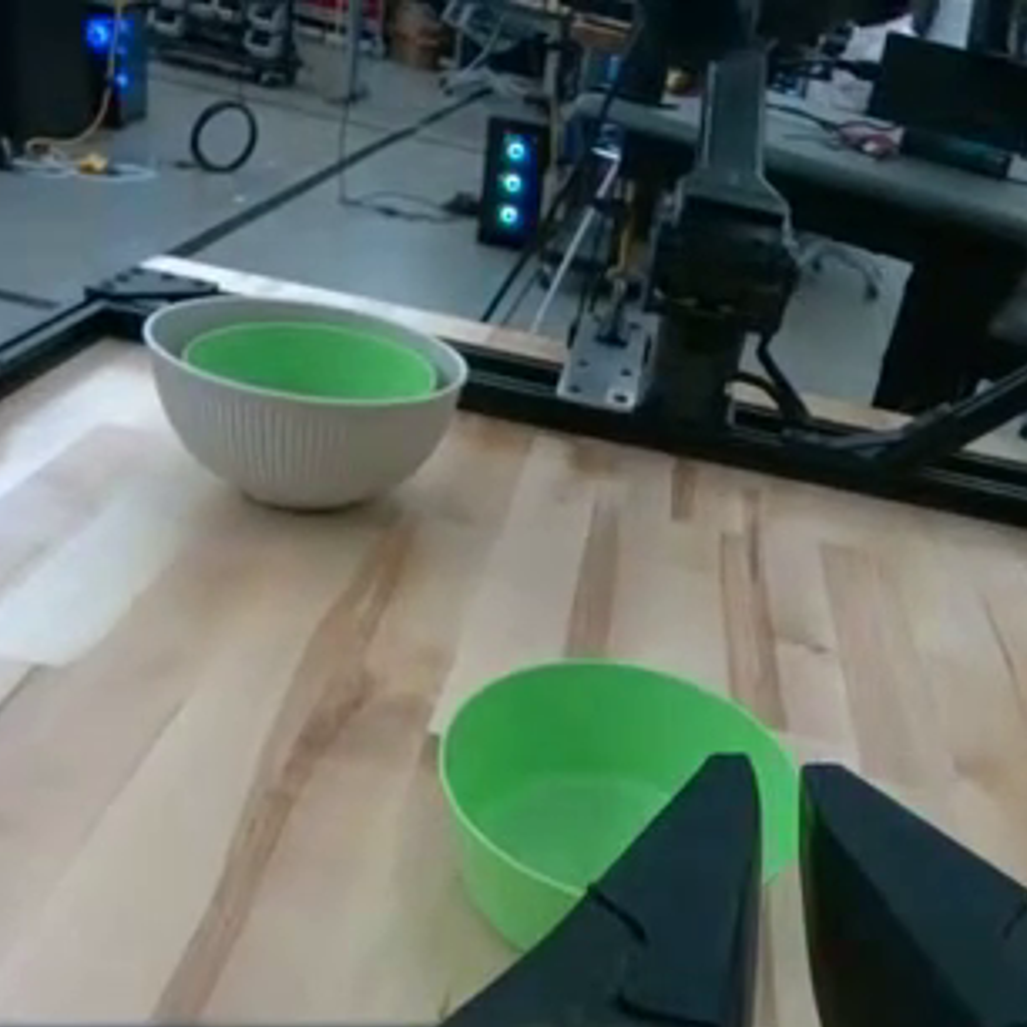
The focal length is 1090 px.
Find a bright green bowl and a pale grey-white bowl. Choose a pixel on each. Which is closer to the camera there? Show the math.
Bright green bowl: at (578, 740), depth ≈ 40.1 cm
Pale grey-white bowl: at (303, 451), depth ≈ 48.7 cm
Compare the depths: 40.1 < 48.7
Closer to the camera: bright green bowl
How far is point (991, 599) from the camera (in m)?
0.619
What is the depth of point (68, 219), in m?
3.602
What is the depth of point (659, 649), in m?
0.499
